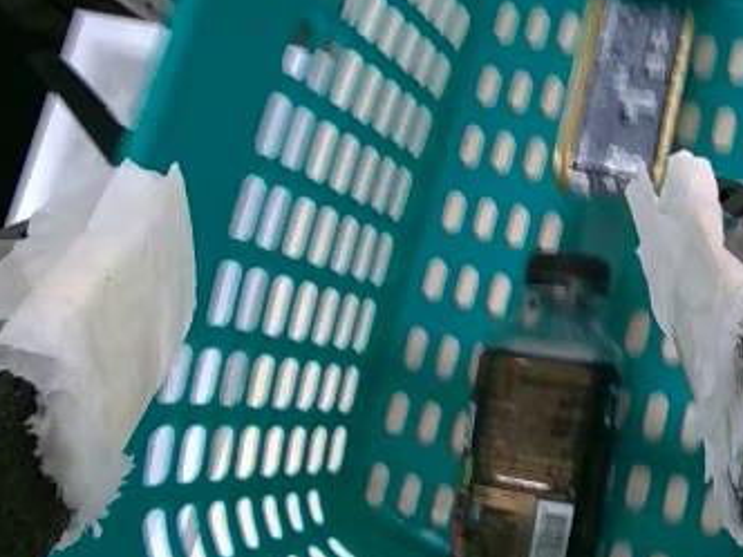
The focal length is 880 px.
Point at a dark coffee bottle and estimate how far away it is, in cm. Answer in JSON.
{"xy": [533, 464], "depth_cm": 36.7}
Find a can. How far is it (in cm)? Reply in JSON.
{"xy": [623, 90], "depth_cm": 41.8}
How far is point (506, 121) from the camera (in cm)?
47.7
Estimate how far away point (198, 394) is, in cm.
34.4
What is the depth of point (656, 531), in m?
0.416
